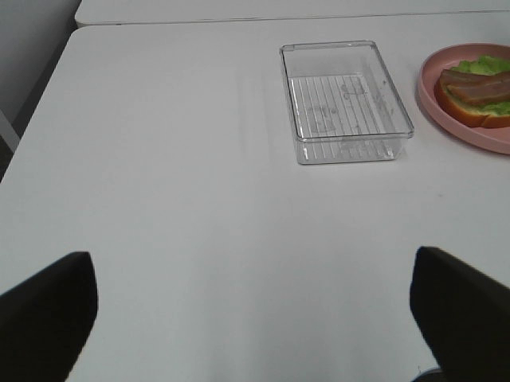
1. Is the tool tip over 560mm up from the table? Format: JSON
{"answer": false}
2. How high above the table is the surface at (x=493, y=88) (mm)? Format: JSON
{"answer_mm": 37}
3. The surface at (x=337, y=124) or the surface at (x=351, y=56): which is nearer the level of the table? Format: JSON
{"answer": "surface at (x=337, y=124)"}
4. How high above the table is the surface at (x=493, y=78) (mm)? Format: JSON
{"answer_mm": 38}
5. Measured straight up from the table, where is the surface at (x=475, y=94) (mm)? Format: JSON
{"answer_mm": 34}
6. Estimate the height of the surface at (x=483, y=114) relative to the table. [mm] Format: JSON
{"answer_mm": 23}
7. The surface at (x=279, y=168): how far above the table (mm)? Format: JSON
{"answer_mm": 0}
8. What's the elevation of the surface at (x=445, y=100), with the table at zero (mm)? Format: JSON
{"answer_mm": 17}
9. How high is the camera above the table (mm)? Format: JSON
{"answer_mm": 359}
